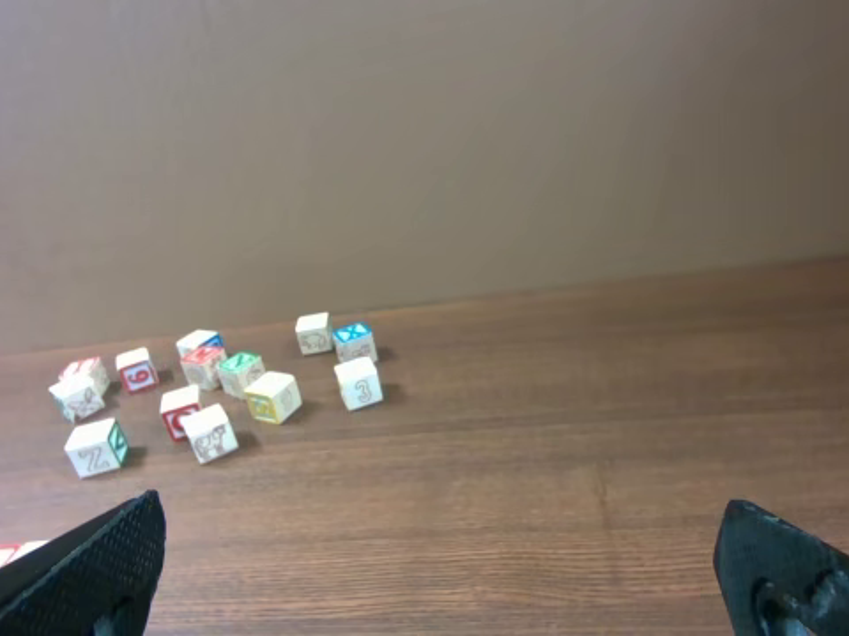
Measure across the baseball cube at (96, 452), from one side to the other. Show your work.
Actual span: about 3.8 cm
Edges: (89, 424), (102, 472)
Span in pixels = sqrt((102 - 89)^2 + (472 - 424)^2) = 50 px
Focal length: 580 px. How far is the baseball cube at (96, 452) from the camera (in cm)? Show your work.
Depth = focal length * actual span / span in pixels = 580 * 3.8 / 50 = 44.1 cm
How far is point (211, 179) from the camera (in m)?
0.595
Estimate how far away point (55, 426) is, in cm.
51.6
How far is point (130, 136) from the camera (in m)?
0.577
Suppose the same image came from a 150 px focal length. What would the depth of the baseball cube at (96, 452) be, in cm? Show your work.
Depth = focal length * actual span / span in pixels = 150 * 3.8 / 50 = 11.4 cm
